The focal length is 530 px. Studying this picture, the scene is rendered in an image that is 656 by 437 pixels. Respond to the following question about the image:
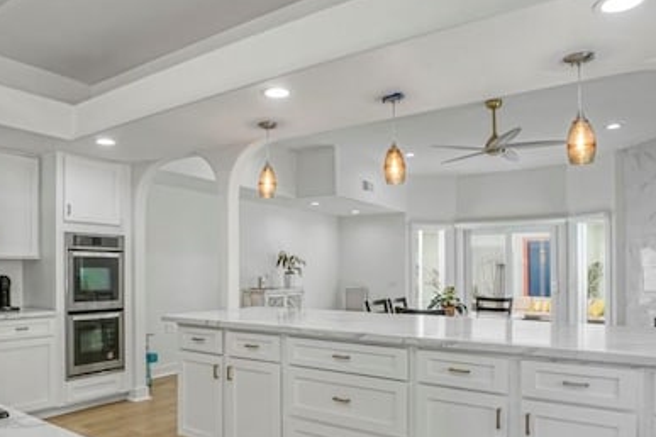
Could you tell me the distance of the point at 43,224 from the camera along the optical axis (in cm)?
418

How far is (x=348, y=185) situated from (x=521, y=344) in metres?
4.36

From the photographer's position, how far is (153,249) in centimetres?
555

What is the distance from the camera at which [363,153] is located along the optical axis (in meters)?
6.70

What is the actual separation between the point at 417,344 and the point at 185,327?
1594 millimetres

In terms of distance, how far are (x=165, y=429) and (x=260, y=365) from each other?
4.43 feet

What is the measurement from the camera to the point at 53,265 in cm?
405

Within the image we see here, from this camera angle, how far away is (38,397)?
382cm

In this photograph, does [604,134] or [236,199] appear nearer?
[236,199]

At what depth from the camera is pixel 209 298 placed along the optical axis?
20.8 ft

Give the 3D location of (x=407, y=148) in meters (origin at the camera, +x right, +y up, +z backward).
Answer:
(0.88, 0.78, -6.19)

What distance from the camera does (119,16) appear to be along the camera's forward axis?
2.89m

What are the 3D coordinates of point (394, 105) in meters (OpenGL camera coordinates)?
(0.37, 0.64, -3.17)

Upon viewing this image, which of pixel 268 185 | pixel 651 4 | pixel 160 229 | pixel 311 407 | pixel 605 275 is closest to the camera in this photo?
pixel 651 4

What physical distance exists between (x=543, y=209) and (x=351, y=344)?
556cm

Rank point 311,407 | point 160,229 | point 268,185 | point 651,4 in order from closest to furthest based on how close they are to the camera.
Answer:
1. point 651,4
2. point 311,407
3. point 268,185
4. point 160,229

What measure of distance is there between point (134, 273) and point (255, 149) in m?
1.66

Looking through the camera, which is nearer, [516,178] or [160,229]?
[160,229]

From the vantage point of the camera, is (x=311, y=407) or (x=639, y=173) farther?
(x=639, y=173)

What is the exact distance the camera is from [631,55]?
259cm

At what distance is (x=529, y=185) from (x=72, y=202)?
5896mm

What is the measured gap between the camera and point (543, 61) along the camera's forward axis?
103 inches

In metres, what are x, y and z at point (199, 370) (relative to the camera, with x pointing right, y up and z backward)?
(-0.82, -0.96, -3.22)
